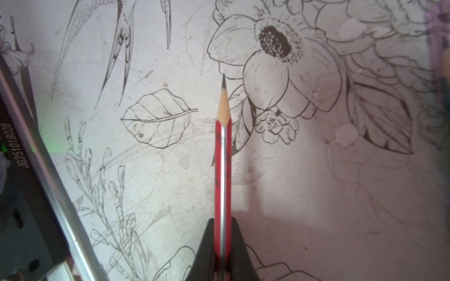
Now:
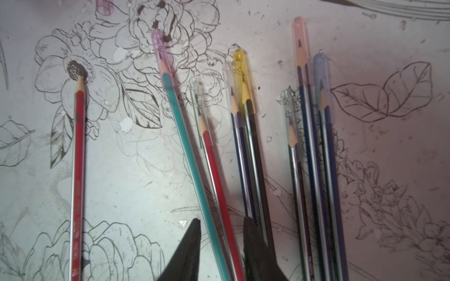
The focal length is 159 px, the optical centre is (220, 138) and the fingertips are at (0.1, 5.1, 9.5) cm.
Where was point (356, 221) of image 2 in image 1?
out of view
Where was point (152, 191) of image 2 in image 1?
[377, 246]
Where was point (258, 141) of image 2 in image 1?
out of view
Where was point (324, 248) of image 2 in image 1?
out of view
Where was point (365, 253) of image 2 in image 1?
out of view
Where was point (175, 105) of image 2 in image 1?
out of view
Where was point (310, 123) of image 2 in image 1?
out of view
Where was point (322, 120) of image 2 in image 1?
out of view
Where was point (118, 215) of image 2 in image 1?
[308, 263]
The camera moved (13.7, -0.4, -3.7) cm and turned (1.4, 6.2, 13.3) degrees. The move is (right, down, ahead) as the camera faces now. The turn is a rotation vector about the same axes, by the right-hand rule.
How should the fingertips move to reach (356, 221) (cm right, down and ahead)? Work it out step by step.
In image 1: out of view, so can't triangulate
Depth ≈ 10.9 cm
Right of the camera ≈ 9.4 cm
Down from the camera ≈ 5.4 cm
From the fingertips = (right, down, depth) − fingertips = (9.4, 5.4, 10.9) − (0.1, 5.1, 9.5) = (9.3, 0.3, 1.4) cm
Between the fingers? no
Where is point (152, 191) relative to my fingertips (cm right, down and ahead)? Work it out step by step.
In image 1: (377, 246)
Lens distortion: small
With the camera's turn undone = (377, 246) rotated by (-1.4, -6.2, -13.3) degrees = (366, 207)
Disparity in x = 366 − 152 = 214 px
Pixels from centre = 366 − 220 = 146 px
Depth = (focal length × move right − pixels from centre × move ahead) / disparity = (159 × 13.7 − 146 × (-3.7)) / 214 = (2178.3 − (-540.2)) / 214 = 2718.5 / 214 = 12.7 cm
Right of the camera ≈ -5.5 cm
Down from the camera ≈ 4.0 cm
From the fingertips = (right, down, depth) − fingertips = (-5.5, 4.0, 12.7) − (0.1, 5.1, 9.5) = (-5.6, -1.1, 3.2) cm
Between the fingers? no
